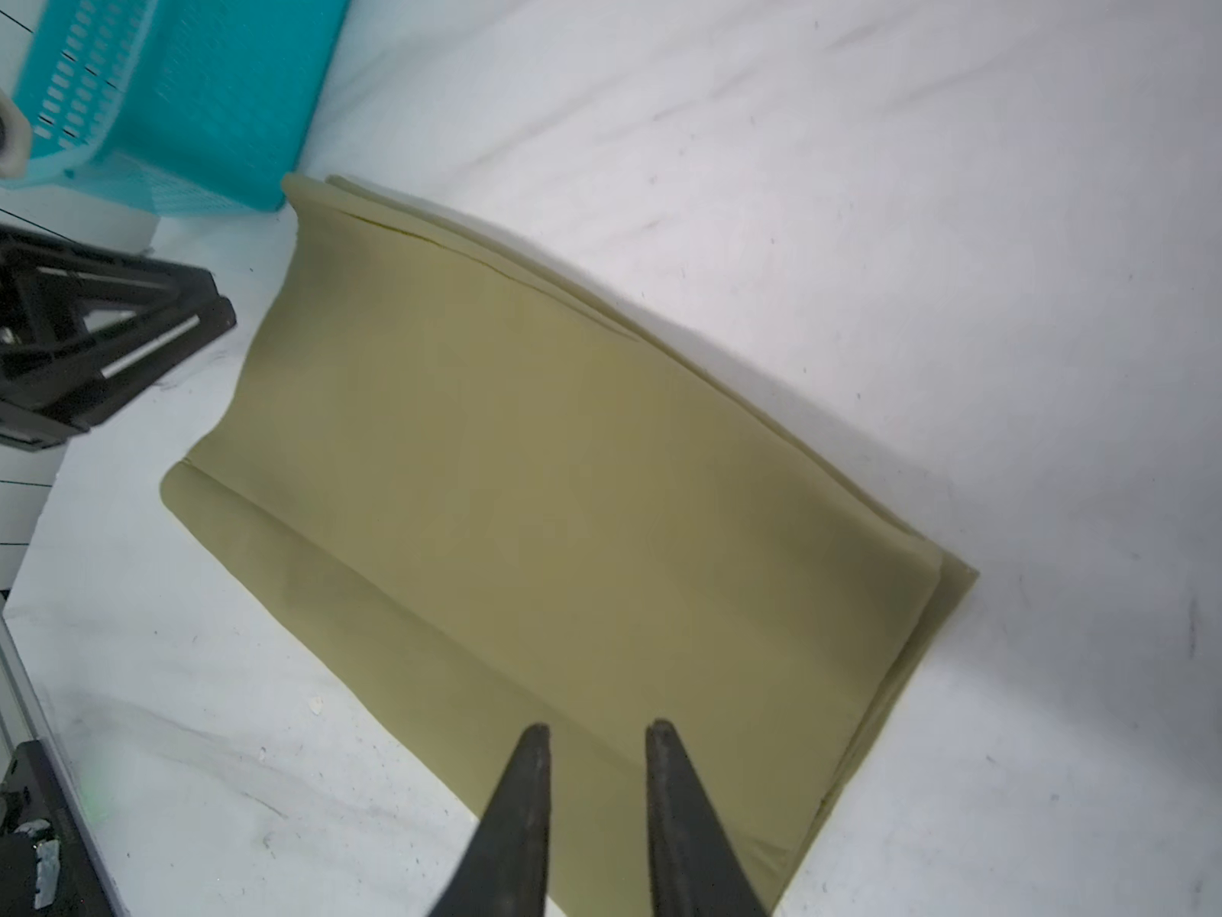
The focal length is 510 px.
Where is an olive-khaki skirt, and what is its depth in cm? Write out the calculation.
Position in the image: (519, 476)
Opposite edges: (394, 737), (668, 346)
Apparent size = sqrt((668 - 394)**2 + (737 - 346)**2) = 477 px
Real size ~ 21.2 cm
Distance from the camera = focal length * real size / apparent size = 510 * 21.2 / 477 = 22.7 cm
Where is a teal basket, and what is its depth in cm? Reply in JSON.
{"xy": [202, 104], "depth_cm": 31.6}
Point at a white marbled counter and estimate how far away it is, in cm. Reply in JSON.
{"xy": [914, 197], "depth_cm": 19.2}
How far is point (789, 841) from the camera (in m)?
0.17
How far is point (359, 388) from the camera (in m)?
0.31
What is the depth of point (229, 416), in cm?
36.5
